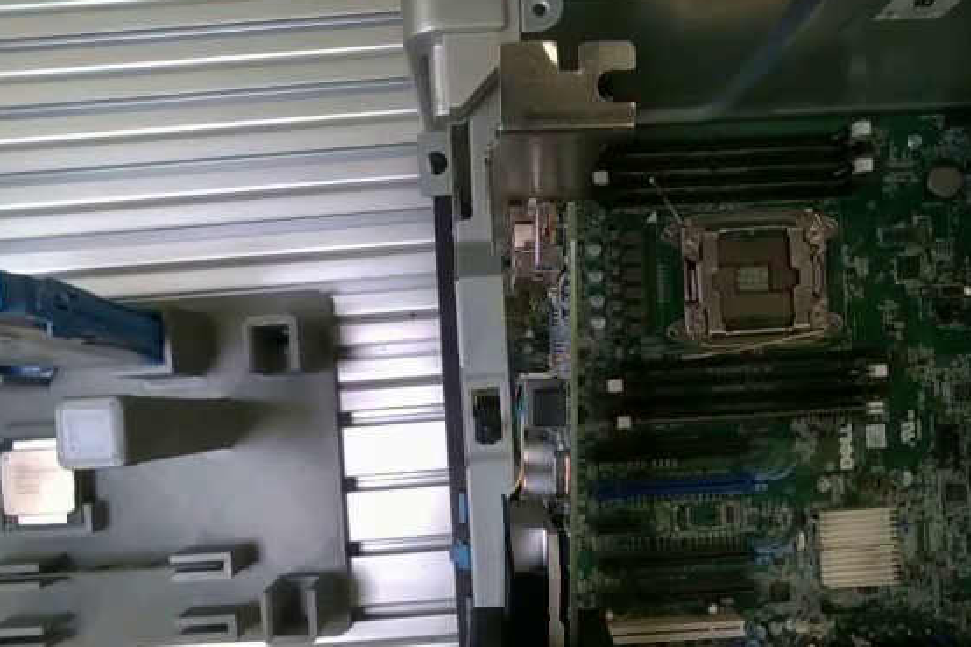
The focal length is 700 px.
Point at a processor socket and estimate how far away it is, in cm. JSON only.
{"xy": [754, 265], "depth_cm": 39.3}
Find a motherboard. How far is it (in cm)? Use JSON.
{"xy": [780, 312], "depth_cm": 39.3}
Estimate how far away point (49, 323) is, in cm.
27.8
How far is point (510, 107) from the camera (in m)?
0.137
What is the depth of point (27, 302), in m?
0.261
